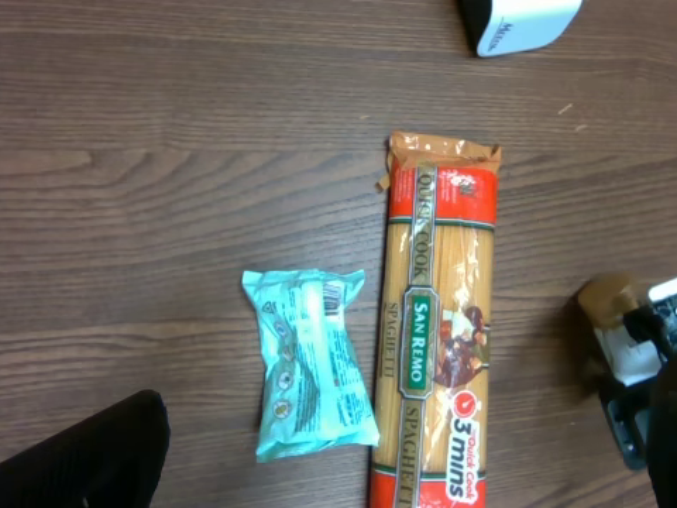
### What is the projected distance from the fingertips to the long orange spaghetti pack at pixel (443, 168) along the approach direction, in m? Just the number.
0.278

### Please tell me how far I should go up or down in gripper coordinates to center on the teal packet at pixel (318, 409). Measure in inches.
down by 6.1

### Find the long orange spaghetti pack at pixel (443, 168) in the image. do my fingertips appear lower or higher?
lower

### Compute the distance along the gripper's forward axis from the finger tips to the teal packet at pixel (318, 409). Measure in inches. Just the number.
6.2

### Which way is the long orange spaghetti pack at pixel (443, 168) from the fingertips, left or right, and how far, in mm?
right by 34

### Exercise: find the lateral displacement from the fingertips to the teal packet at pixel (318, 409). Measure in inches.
left by 2.1

